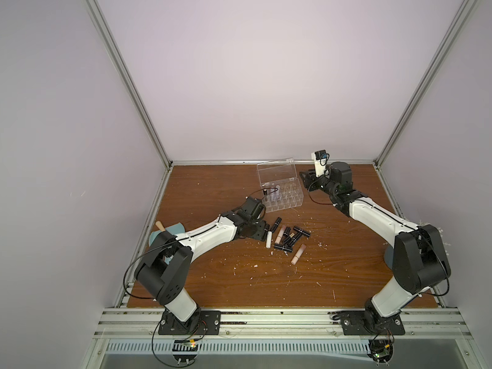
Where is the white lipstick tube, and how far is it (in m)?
(268, 240), 0.931 m
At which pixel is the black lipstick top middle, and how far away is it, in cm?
(278, 220), 98.7 cm
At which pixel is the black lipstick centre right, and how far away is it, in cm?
(290, 244), 91.7 cm
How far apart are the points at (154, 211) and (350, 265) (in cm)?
92.8
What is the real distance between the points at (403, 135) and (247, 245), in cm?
90.5
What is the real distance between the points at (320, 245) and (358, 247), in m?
0.155
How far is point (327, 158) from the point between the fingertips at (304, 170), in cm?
14.3
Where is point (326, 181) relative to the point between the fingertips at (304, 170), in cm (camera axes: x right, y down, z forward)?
4.8, 4.5, -13.0
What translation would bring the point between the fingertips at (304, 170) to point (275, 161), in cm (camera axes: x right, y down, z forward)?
-10.8, -4.8, 13.7
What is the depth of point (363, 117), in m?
1.042
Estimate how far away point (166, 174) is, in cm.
126.1
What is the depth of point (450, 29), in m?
0.774
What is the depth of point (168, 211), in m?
1.073
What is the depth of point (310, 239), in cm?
94.6
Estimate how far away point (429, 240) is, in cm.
46.8
